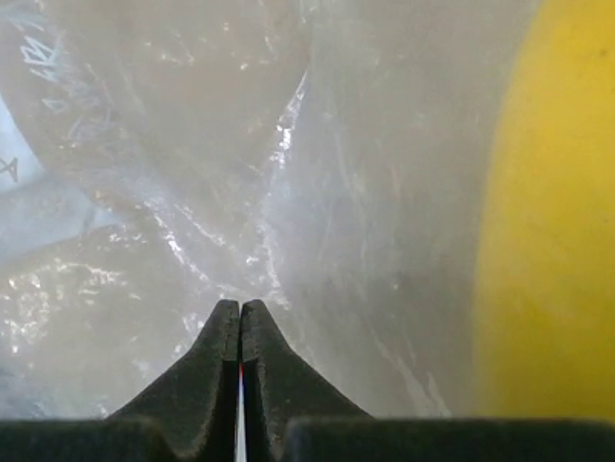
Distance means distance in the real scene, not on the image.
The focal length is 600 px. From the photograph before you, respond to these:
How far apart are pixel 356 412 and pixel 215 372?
25 millimetres

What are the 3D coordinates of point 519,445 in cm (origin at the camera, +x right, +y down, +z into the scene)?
(1.2, 1.2, 3.4)

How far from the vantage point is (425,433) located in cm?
3.4

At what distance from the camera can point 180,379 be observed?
9.1 centimetres

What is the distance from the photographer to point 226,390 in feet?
0.288

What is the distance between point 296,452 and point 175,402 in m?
0.052

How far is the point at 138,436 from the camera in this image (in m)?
0.034

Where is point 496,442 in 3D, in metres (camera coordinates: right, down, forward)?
(0.010, 0.012, 0.034)

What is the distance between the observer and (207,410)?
3.13 inches

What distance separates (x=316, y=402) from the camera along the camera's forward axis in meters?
0.084

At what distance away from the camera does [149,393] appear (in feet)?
0.280

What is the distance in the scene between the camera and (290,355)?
104mm

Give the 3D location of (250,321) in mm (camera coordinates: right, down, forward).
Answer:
(-12, 19, 124)

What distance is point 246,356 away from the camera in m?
0.106
